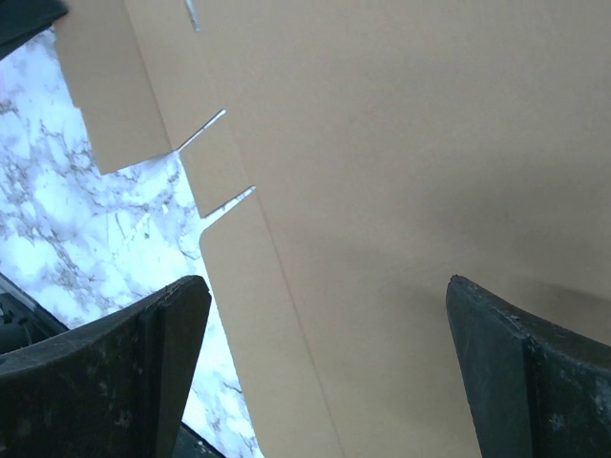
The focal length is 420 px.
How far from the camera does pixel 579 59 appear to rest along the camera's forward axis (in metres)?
0.16

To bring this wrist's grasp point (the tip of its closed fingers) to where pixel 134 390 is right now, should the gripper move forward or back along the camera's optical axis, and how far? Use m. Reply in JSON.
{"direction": "back", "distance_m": 0.049}

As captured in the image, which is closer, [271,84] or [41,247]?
[271,84]

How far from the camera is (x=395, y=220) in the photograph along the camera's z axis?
0.701ft

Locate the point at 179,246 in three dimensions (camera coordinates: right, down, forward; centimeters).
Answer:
(-9.9, 1.4, 33.6)

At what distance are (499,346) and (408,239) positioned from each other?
0.387ft

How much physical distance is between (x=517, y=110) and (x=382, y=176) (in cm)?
7.2

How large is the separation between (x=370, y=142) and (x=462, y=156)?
0.166 feet

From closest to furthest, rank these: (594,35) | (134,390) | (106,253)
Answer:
(134,390), (594,35), (106,253)

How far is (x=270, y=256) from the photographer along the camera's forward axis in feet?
0.90

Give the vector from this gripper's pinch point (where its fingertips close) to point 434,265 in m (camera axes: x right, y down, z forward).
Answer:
(0.057, -0.001, 0.053)

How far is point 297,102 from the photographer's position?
248 mm

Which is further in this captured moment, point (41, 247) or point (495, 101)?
point (41, 247)

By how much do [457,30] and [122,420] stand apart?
0.20m

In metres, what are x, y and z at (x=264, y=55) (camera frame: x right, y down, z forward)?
(-0.025, -0.108, 0.260)

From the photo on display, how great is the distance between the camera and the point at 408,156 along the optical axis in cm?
20.6

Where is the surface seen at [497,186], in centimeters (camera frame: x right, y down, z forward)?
(8.7, -1.9, 18.0)

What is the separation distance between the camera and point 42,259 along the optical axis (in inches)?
20.00

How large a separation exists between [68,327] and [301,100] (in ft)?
1.32

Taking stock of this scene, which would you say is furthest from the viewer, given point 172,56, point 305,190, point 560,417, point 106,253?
point 106,253

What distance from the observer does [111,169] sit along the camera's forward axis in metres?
0.35

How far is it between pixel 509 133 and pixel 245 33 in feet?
0.58

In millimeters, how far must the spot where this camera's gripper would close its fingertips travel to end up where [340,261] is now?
91

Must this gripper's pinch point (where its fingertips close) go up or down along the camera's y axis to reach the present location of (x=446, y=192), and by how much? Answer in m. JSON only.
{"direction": "up", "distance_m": 0.038}

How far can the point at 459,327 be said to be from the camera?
12.8 centimetres

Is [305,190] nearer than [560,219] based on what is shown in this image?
No

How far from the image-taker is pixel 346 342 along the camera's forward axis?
0.24 metres
